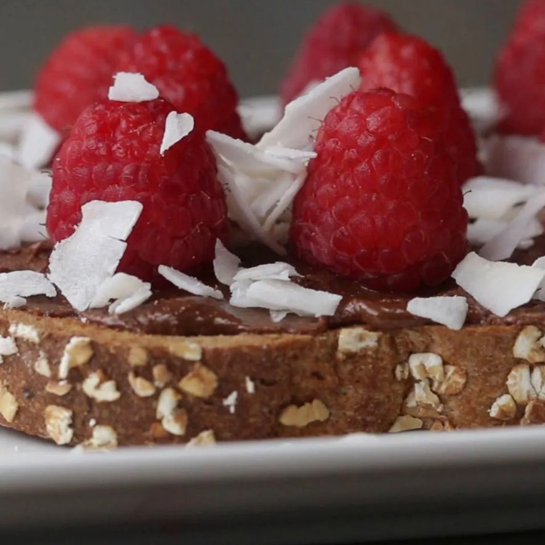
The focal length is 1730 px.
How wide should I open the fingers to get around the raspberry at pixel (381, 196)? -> 1.9 centimetres.
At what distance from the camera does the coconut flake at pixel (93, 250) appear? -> 19.5 centimetres.
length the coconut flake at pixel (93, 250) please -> 1.3 centimetres.
